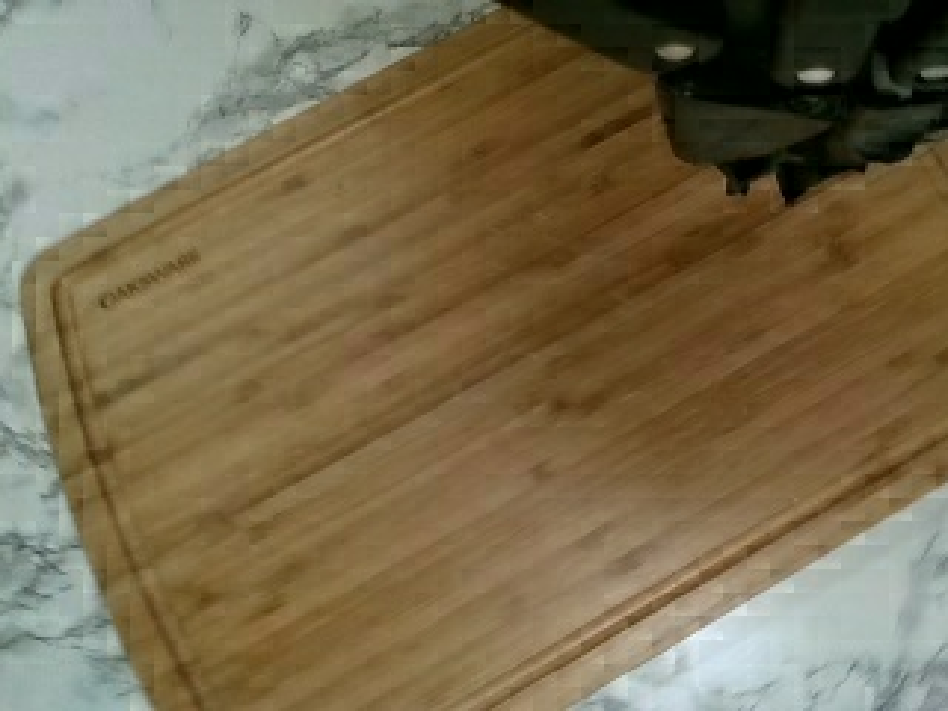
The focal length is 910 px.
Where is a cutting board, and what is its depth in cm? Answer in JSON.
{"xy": [484, 392], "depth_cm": 39.9}
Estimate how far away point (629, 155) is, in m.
0.424
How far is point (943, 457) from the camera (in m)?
0.388
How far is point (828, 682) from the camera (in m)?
0.378
